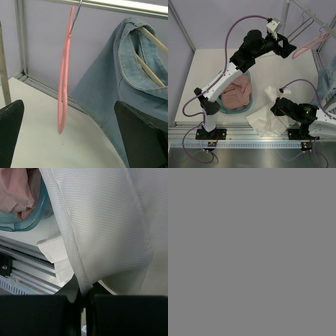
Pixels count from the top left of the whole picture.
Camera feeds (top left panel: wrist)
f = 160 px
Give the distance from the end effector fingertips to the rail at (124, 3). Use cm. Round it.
Estimated at 20 centimetres.
